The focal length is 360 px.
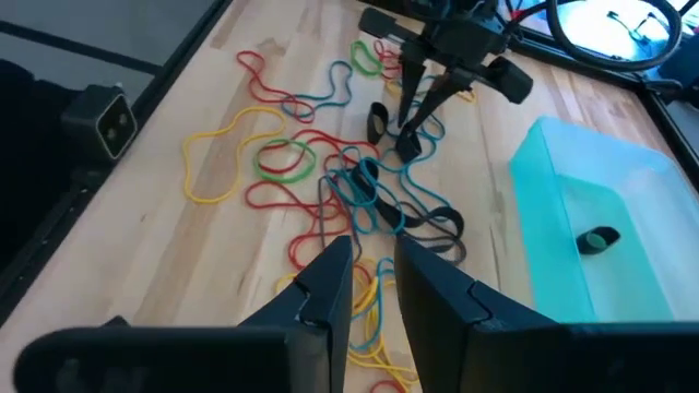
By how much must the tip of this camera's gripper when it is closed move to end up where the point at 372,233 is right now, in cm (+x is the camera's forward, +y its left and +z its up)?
(22.4, -1.3, -1.7)

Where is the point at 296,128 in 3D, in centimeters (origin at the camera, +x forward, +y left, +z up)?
(38.5, 5.5, 7.2)

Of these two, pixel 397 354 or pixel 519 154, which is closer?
pixel 397 354

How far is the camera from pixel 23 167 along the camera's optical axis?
28.3 centimetres

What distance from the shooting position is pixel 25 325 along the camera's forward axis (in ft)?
0.74

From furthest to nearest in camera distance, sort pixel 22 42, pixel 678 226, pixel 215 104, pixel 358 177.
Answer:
pixel 22 42, pixel 678 226, pixel 215 104, pixel 358 177

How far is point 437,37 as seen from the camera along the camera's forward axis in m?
0.32

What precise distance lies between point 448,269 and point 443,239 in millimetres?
277

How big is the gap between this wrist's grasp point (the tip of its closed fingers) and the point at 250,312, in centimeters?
18.9

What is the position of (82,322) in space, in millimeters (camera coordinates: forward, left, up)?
(234, 176, -85)

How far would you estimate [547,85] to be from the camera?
1.945 ft

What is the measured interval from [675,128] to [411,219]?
56.3 cm

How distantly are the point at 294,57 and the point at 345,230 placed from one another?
25.8 cm

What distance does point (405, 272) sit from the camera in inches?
3.67

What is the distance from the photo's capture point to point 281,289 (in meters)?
0.28

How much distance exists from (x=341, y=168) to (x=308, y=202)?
0.06 meters

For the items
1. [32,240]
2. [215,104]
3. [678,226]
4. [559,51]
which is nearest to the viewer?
[32,240]

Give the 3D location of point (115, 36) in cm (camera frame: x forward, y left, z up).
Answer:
(157.6, 103.9, 71.0)

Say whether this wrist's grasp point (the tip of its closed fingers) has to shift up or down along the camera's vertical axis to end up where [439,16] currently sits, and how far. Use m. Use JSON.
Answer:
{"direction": "up", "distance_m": 0.187}

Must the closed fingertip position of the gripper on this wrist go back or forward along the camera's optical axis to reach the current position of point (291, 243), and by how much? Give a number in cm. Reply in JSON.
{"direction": "forward", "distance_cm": 19.6}

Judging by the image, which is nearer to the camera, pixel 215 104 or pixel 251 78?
pixel 215 104

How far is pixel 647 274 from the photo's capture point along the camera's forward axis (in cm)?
39.3

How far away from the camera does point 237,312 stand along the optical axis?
0.861ft

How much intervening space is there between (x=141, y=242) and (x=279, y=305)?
0.26 meters

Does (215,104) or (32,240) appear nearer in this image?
(32,240)

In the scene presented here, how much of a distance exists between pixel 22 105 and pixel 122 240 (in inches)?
6.89

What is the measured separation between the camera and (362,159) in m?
0.35
